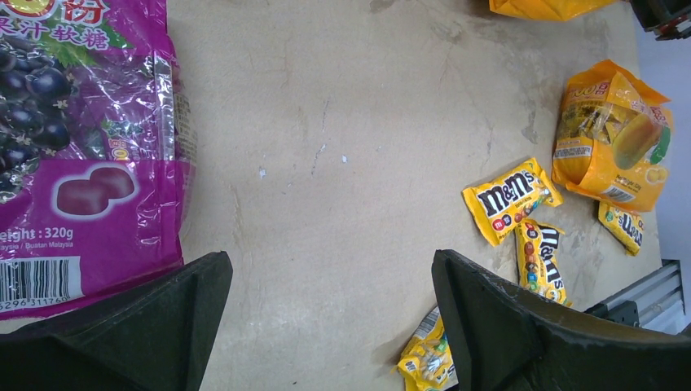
For 'the gripper does not have the packet located at (502, 199) on its ___ side' to be accurate in the camera view, which word goes in the blank, right or left?
left
Moving the magenta bag located at (99, 138) the least distance sideways to touch a side border, which border, left or right, would it touch?
left
